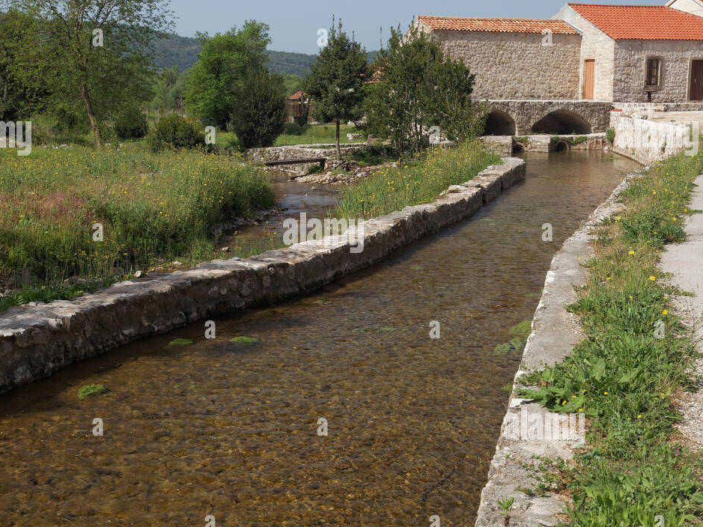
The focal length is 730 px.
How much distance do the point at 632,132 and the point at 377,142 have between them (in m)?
11.0

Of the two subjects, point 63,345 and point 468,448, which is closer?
point 468,448

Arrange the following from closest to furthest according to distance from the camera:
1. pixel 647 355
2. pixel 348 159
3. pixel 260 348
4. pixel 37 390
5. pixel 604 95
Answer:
1. pixel 647 355
2. pixel 37 390
3. pixel 260 348
4. pixel 348 159
5. pixel 604 95

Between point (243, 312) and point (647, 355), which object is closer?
point (647, 355)

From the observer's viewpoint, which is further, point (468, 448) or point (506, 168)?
point (506, 168)

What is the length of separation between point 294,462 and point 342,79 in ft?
96.1

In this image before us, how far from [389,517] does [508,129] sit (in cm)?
3596

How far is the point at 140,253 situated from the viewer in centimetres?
1152

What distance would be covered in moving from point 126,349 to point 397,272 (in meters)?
4.63

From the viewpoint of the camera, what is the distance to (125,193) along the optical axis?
13.4 metres

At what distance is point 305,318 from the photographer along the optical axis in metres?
8.61

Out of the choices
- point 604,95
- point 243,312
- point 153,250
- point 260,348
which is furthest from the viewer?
point 604,95

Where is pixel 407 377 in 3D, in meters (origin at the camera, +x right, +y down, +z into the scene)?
(0.50, 1.03, 6.62)

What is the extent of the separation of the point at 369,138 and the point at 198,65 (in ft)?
122

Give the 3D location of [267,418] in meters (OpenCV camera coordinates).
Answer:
(-0.67, 1.23, 5.79)

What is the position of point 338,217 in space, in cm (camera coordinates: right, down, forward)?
(-27, -94, 1503)

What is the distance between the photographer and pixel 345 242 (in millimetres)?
10819

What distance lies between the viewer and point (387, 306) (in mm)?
9028

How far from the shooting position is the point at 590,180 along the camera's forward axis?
2198 centimetres

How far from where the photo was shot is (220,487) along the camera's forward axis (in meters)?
4.72

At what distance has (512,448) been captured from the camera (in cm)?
447

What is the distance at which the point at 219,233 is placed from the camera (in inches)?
575

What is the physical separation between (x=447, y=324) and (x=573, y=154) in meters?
25.5
